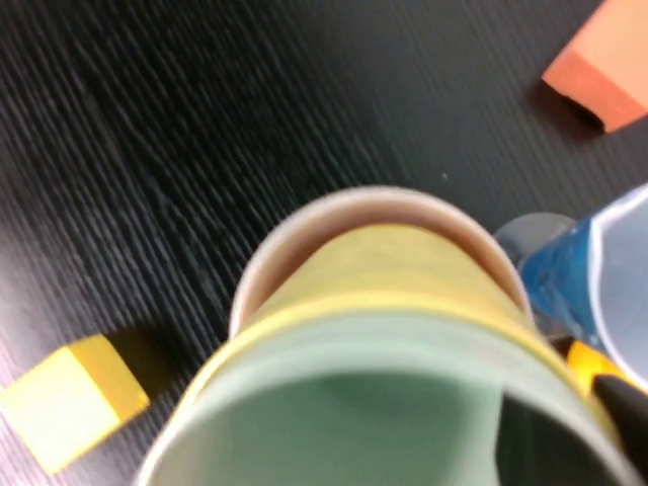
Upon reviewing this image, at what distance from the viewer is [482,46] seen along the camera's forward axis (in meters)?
0.27

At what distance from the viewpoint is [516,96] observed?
266mm

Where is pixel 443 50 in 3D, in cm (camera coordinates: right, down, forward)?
(5.5, -8.7, 26.7)

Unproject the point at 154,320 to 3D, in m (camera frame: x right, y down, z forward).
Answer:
(-0.071, 0.031, 0.269)

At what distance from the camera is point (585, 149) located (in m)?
0.27

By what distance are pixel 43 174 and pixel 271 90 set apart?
108mm

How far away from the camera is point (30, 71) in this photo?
0.27 m

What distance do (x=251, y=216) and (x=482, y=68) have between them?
11.9cm

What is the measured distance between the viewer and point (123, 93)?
0.892ft

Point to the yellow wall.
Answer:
(405, 267)

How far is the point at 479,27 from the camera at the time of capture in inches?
10.51

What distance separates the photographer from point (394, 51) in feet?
0.88

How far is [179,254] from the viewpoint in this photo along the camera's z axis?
26.9 centimetres

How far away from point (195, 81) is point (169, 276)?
87 mm

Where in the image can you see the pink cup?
(305, 217)

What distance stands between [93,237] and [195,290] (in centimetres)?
5.1

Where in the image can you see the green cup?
[334, 406]
